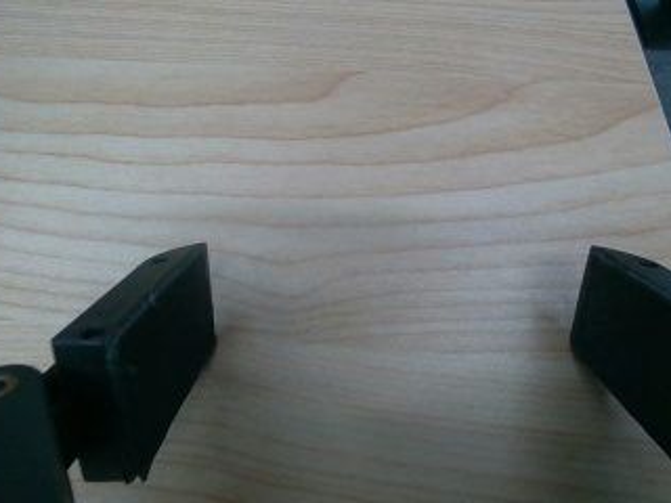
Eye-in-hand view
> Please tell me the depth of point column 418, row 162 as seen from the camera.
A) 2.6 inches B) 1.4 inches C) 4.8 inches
C)
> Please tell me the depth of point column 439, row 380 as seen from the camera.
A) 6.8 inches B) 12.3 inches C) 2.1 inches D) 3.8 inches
D)
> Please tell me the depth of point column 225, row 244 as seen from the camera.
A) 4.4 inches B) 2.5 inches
A)
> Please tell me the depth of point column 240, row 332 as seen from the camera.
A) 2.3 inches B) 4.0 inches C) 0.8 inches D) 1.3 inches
B)
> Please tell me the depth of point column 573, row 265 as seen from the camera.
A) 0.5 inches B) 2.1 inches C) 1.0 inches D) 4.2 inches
D)
